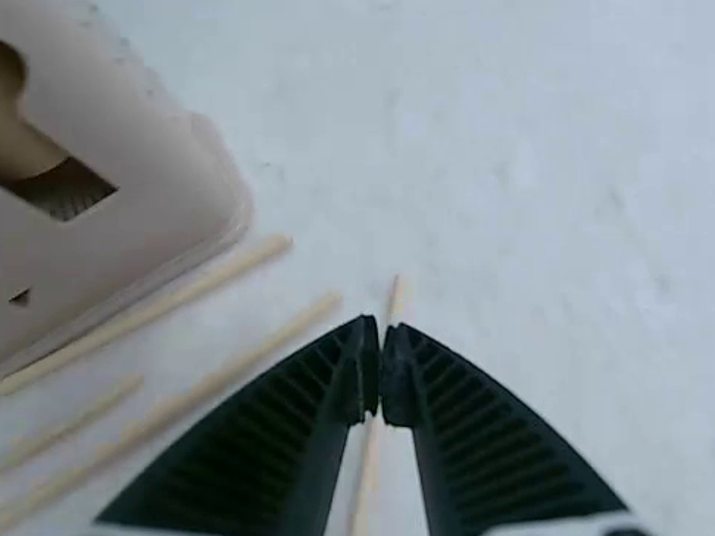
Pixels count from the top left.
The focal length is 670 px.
The distance from the camera to the surface at (28,367) comes out to 0.283 m.
The depth of the surface at (68,237) is 0.231 m.
The estimated distance from the surface at (612,97) to the surface at (328,429) is 0.208 m.
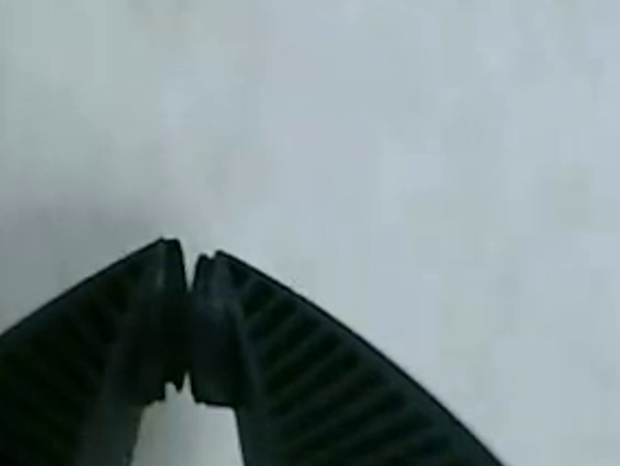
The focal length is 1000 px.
The distance from the camera to the surface at (187,42) comes out to 0.162 m.
The depth of the surface at (163,344) is 0.130 m.
The estimated distance from the surface at (357,387) to the surface at (137,192) is 0.065 m.
